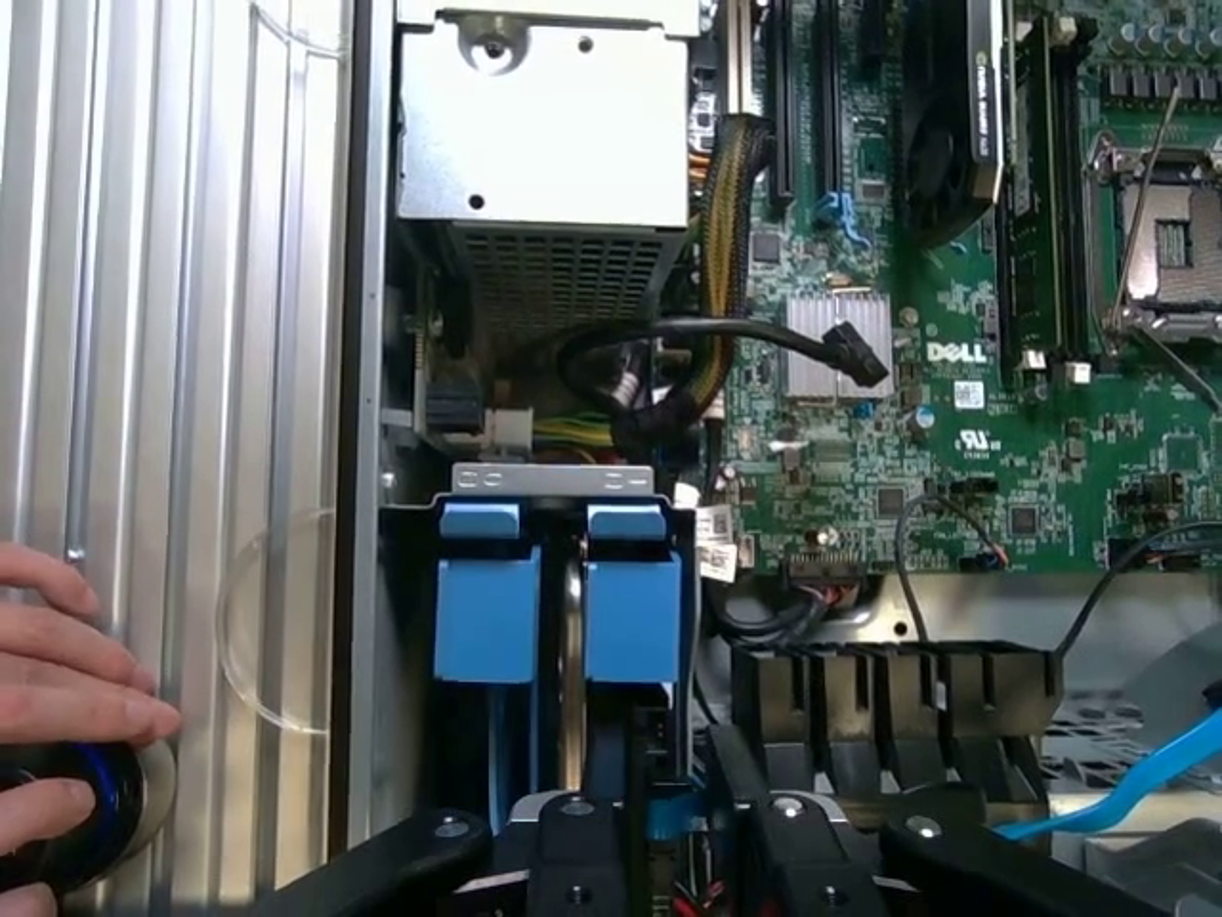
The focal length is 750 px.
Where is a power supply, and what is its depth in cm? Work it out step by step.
Location: (547, 115)
Endpoints: (398, 176), (686, 176)
Size in pixels = 686 - 398 = 288 px
Physical size ≈ 6.2 cm
Depth = focal length * physical size / size in pixels = 750 * 6.2 / 288 = 16.1 cm
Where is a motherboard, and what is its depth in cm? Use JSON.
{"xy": [953, 381], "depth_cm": 32.0}
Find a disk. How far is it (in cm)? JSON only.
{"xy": [631, 587], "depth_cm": 16.6}
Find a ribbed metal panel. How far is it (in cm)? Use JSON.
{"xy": [170, 381], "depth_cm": 32.1}
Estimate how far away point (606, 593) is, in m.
0.165
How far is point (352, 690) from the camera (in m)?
0.147
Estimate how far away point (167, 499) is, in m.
0.317
